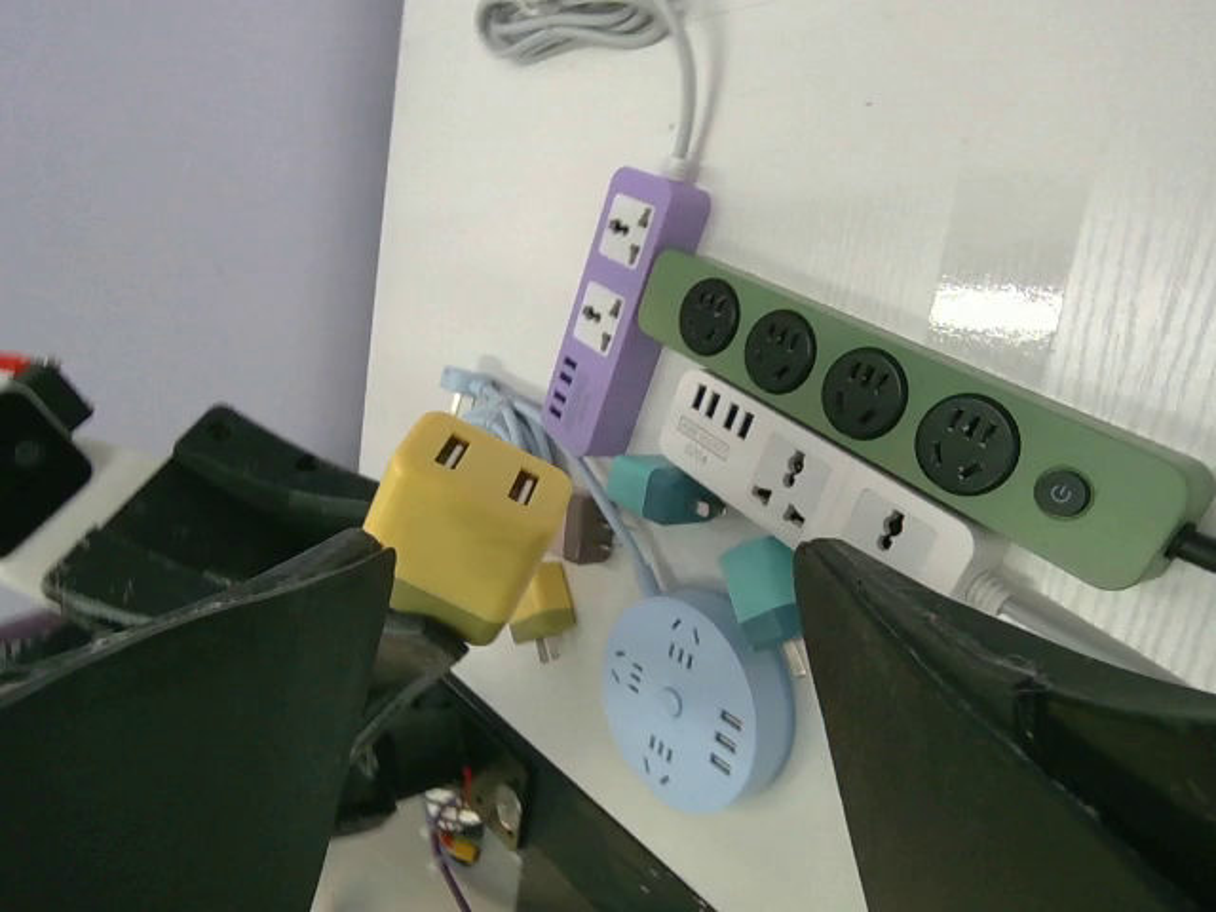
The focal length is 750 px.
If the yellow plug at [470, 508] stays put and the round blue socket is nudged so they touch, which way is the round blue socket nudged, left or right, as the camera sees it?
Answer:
left
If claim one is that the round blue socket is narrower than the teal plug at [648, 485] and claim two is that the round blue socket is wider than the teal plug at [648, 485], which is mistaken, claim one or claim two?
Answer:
claim one
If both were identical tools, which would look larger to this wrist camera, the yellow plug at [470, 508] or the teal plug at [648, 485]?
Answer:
the yellow plug
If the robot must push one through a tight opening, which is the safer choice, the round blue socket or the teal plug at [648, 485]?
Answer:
the teal plug
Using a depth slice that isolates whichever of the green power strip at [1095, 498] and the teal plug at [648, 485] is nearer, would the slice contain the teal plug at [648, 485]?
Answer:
no
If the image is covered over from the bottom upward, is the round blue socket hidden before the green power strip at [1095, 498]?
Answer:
yes
